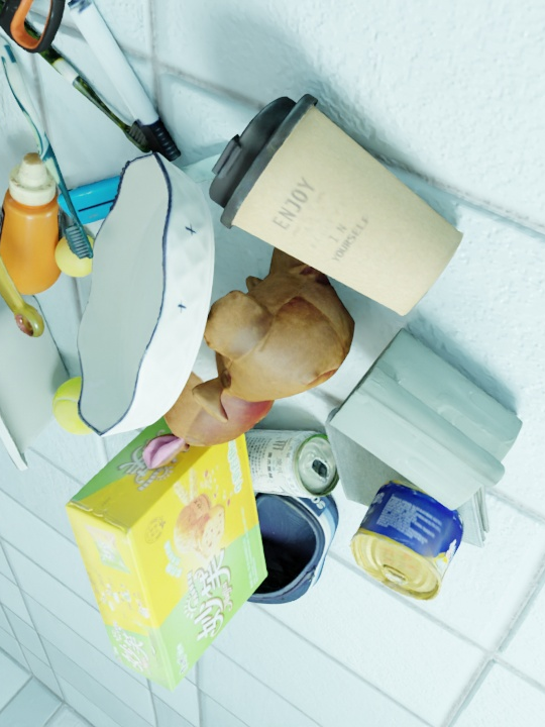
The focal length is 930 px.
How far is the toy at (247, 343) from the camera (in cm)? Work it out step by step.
Edges: (143, 459), (334, 288)
Real span across the view ~ 19.1 cm
Span in pixels = sqrt((334 - 143)**2 + (459 - 288)**2) = 256 px
Depth = focal length * real span / span in pixels = 930 * 19.1 / 256 = 69.4 cm
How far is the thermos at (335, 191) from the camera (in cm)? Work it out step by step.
Edges: (239, 134), (420, 300)
Real span across the view ~ 14.8 cm
Span in pixels = sqrt((420 - 239)**2 + (300 - 134)**2) = 246 px
Depth = focal length * real span / span in pixels = 930 * 14.8 / 246 = 56.0 cm
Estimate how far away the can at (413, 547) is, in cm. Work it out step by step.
Edges: (363, 518), (450, 562)
Real span across the view ~ 7.5 cm
Span in pixels = sqrt((450 - 363)**2 + (562 - 518)**2) = 97 px
Depth = focal length * real span / span in pixels = 930 * 7.5 / 97 = 71.9 cm
